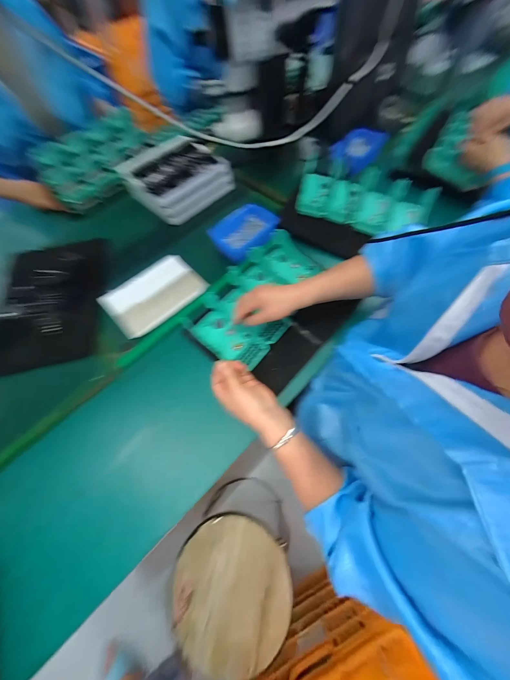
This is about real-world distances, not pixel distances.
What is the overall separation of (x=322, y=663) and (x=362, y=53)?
1465mm

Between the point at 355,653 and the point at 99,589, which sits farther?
the point at 355,653

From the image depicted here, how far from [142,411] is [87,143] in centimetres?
78.2

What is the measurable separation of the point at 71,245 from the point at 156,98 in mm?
1271

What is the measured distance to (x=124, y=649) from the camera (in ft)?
2.46

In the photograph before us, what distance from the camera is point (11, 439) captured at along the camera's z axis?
1.311 feet

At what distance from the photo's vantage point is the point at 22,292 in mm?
526

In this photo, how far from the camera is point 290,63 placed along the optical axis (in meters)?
0.71

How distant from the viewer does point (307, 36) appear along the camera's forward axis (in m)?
0.64

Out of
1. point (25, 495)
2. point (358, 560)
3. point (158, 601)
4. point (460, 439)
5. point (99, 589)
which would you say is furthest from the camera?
point (158, 601)

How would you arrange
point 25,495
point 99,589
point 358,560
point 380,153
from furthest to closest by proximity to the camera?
point 380,153 > point 25,495 > point 99,589 > point 358,560

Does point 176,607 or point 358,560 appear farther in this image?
point 176,607

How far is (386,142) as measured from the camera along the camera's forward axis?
67.1cm

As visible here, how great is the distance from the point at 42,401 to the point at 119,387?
13.1cm

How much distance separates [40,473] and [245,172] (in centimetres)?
91.2

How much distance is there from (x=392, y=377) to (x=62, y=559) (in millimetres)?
540

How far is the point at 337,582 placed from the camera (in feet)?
0.86

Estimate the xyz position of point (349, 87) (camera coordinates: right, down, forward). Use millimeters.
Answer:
(243, -647, 574)

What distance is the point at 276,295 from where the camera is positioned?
38.7 centimetres

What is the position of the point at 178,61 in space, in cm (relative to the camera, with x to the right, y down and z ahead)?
(-28.3, -102.6, 82.6)

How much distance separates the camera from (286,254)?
0.55 m

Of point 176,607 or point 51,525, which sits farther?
point 176,607

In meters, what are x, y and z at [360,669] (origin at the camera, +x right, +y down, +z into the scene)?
(0.227, 0.710, 0.482)
